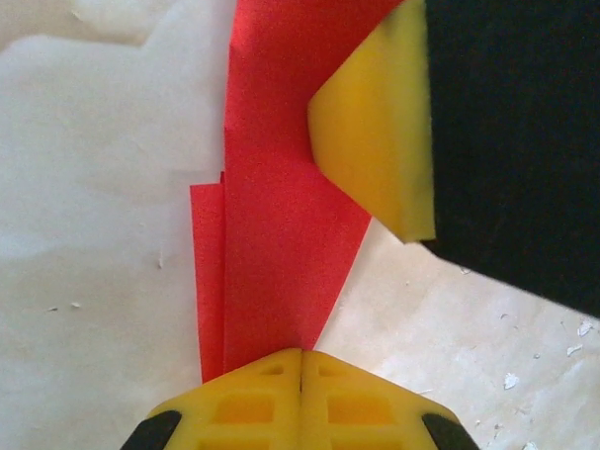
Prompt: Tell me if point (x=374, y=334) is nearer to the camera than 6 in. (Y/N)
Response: Y

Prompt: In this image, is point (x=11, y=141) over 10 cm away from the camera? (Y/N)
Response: N

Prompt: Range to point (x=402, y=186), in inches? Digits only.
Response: 2.2

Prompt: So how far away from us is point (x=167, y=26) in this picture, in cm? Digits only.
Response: 7.0

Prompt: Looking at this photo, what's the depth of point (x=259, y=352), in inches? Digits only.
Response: 3.4

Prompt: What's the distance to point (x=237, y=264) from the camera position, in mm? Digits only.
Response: 82

